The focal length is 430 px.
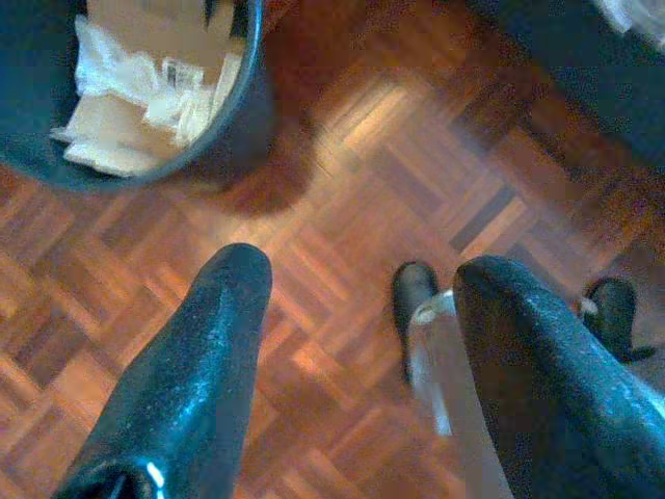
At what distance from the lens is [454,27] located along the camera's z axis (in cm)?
62.4

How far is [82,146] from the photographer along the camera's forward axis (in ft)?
1.45

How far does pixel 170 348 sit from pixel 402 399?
2.056ft

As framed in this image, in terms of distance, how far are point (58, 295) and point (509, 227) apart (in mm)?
691

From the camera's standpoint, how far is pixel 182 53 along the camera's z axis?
0.49m

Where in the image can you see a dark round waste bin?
(249, 113)

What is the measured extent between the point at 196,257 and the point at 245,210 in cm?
10.3

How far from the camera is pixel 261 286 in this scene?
0.09m

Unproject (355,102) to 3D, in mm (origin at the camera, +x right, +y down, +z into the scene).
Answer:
(34, -223, 632)

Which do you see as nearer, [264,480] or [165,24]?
[165,24]

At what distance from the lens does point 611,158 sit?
0.63 metres

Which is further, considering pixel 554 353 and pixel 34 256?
pixel 34 256

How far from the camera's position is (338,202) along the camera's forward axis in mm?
638

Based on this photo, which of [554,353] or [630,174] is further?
[630,174]

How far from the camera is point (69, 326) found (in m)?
0.64

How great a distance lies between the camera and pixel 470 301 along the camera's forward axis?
0.10 m

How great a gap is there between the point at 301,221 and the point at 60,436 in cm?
50.2

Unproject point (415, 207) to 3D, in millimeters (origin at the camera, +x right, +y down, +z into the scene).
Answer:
(123, -65, 637)
